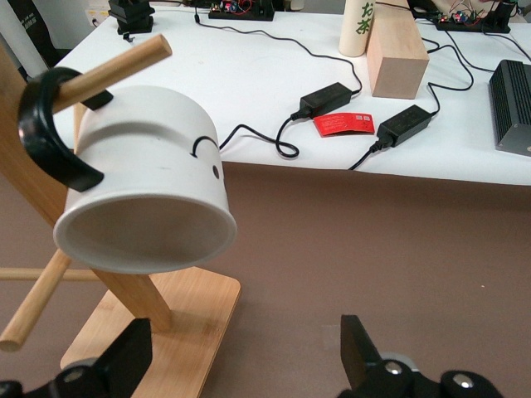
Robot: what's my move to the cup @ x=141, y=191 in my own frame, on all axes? left by 4.7 cm / up by 6.8 cm / back by 1.3 cm
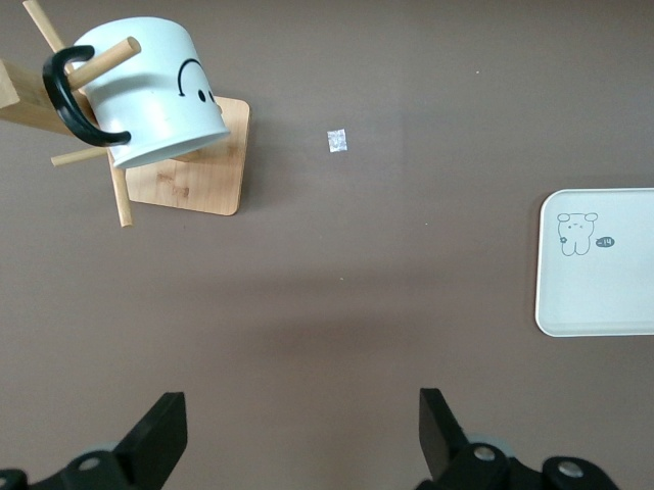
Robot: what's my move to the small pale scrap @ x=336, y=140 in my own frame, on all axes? right by 1.9 cm / up by 18.1 cm / forward by 41.1 cm
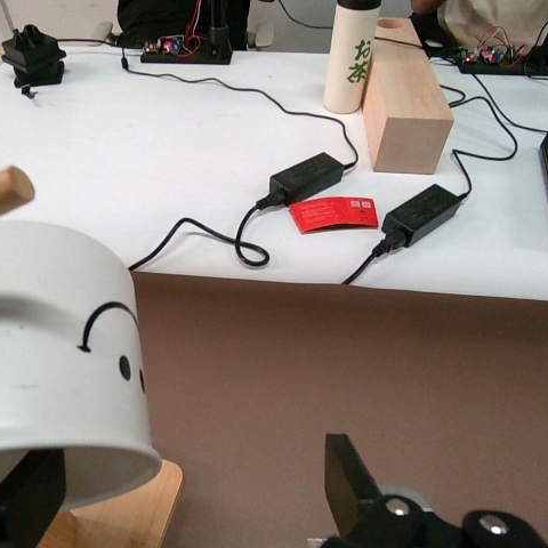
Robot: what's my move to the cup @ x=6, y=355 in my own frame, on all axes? left by 5.4 cm / up by 4.3 cm / back by 3.2 cm
